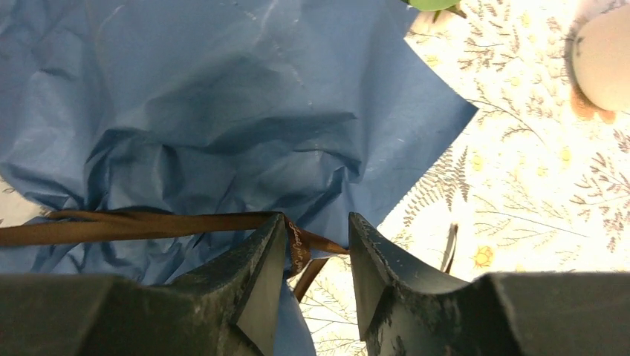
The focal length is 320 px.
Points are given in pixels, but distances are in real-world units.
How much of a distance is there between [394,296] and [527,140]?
31.2 centimetres

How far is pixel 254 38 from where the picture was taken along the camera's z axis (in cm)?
11.3

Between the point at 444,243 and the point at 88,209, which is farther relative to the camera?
the point at 444,243

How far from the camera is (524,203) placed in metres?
0.294

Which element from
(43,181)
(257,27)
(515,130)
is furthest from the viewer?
(515,130)

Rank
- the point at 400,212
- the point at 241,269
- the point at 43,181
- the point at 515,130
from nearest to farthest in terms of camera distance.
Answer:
the point at 241,269, the point at 43,181, the point at 400,212, the point at 515,130

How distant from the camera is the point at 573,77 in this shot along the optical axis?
1.090ft

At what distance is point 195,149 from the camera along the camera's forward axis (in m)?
0.130

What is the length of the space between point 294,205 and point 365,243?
7.1cm

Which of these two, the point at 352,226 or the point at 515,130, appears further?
the point at 515,130

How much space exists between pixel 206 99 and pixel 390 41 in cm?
8.3

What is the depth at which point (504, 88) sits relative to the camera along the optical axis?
0.976 ft

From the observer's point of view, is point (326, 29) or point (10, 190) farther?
point (10, 190)

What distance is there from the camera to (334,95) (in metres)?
0.129

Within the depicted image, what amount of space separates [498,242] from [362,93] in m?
0.220

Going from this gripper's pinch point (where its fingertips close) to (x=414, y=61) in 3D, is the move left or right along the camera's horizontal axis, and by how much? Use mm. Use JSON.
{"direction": "right", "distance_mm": 45}

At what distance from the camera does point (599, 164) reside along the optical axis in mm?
335

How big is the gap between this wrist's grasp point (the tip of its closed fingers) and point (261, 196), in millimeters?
32

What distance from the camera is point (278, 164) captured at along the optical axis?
0.159 metres

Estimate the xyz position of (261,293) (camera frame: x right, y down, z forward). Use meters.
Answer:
(-0.015, 0.030, 0.087)

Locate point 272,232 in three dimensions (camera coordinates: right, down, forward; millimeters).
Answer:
(-16, 18, 115)

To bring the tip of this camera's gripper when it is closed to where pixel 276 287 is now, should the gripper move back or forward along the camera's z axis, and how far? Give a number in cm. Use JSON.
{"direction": "back", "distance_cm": 3.5}

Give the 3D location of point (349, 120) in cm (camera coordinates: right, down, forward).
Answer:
(1.4, -2.7, 14.1)

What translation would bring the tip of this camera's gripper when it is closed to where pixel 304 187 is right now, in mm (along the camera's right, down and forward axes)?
(-6, -15, 17)

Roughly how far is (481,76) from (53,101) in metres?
0.309

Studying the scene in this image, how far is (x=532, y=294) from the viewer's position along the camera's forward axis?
0.106 feet

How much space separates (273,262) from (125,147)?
0.073m
